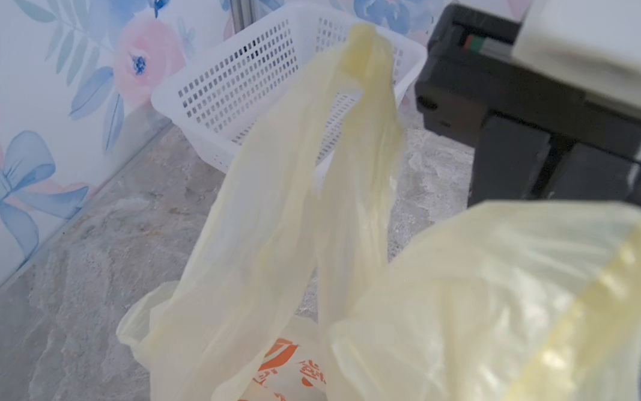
the depth at point (75, 238)?
54.6 cm.

Estimate the camera's range to point (18, 72).
50.3 cm.

Which of point (69, 302) and point (215, 162) is the camera farther from?
Point (215, 162).

how far past point (460, 116) is point (45, 338), depth-wise
31.7 cm.

point (474, 134) further than 34 cm from cam
No.

What distance separates point (215, 162) from point (75, 238)?
20.1 cm.

